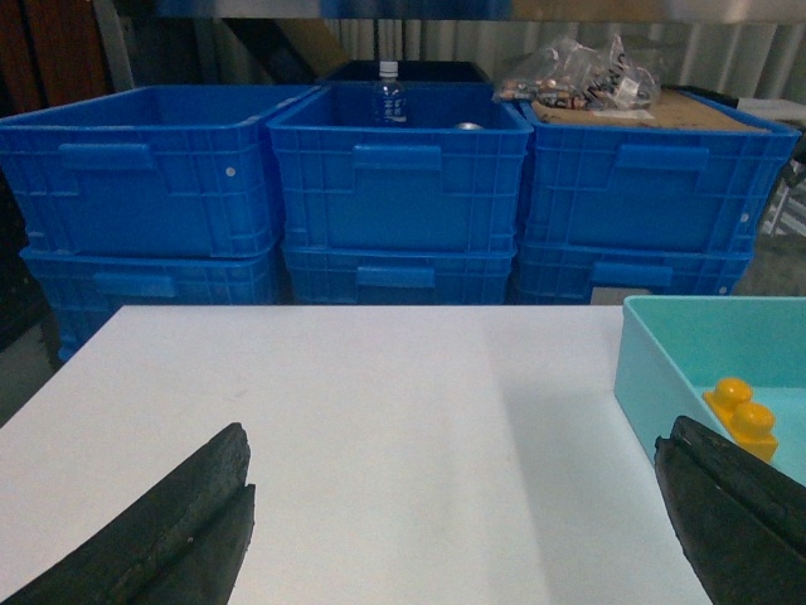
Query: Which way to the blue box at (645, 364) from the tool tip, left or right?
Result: I'd say right.
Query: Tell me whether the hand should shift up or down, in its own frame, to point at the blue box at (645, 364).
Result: The gripper should go down.
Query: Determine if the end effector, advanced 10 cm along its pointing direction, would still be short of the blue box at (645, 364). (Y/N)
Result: Y
